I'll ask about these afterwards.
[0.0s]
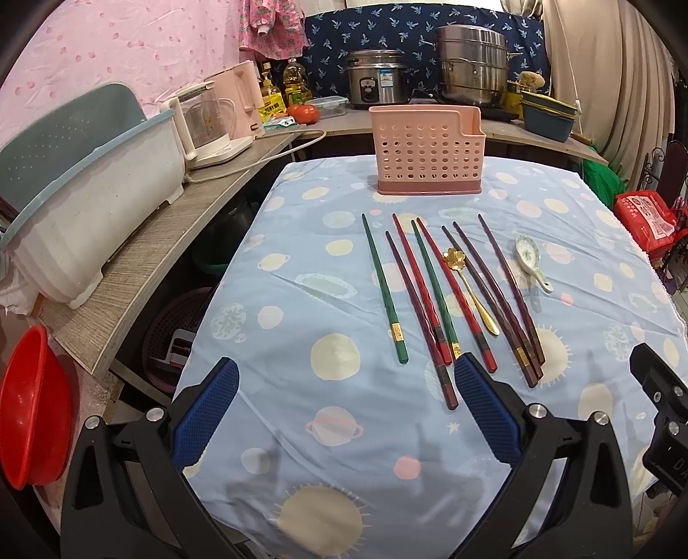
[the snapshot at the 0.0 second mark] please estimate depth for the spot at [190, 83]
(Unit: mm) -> 616
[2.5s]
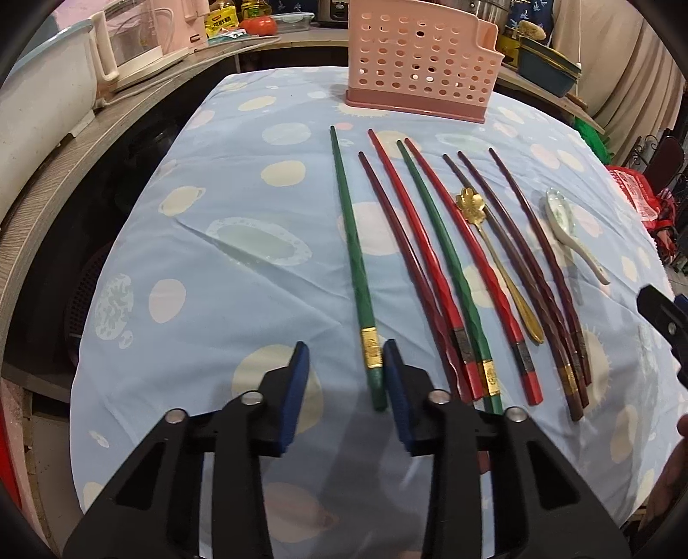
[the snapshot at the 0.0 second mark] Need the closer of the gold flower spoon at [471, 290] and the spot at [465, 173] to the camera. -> gold flower spoon at [471, 290]
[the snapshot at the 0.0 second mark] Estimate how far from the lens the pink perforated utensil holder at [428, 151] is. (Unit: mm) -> 365
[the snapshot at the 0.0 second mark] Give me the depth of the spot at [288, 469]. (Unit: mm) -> 163
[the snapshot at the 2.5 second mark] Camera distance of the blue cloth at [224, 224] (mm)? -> 166
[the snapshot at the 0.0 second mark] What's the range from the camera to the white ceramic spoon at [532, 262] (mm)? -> 271
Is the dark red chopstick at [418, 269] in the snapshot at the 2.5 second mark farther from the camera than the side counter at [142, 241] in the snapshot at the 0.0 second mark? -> no
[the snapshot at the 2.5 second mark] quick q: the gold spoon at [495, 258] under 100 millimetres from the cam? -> no
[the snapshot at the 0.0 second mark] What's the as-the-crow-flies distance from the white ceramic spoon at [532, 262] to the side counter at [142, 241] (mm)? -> 572
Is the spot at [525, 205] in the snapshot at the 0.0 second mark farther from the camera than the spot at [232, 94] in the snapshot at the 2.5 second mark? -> yes
